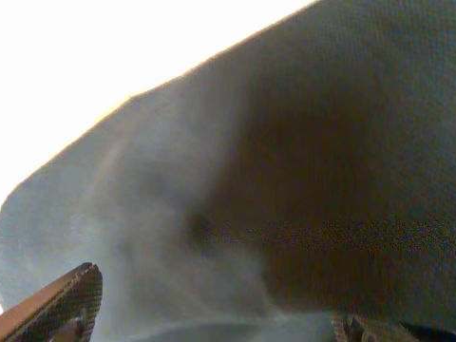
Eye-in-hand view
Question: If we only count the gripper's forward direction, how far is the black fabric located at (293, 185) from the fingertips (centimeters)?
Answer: 1.8 centimeters more.

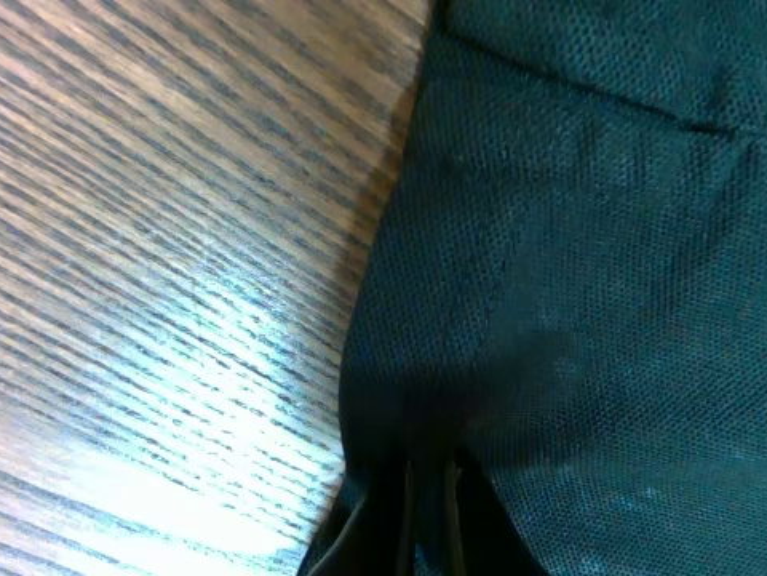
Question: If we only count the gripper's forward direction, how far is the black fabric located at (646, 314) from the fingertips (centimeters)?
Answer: 1.0 centimeters more.

